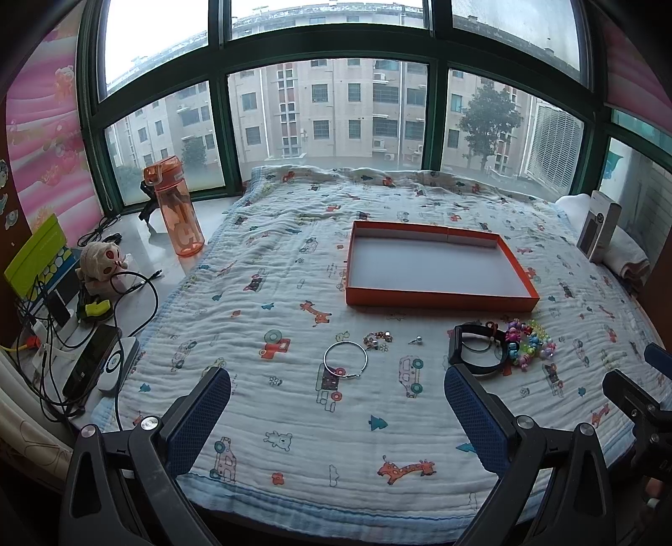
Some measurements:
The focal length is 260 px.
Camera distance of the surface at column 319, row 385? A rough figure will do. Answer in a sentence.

From the viewpoint of this photo, the surface at column 319, row 385 is 0.26 m away.

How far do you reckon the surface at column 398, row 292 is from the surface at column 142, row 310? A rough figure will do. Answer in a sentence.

Going straight from the surface at column 398, row 292 to the surface at column 142, row 310 covers 0.43 m.

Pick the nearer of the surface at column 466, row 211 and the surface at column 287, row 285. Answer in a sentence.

In the depth comparison of the surface at column 466, row 211 and the surface at column 287, row 285, the closer one is the surface at column 287, row 285.

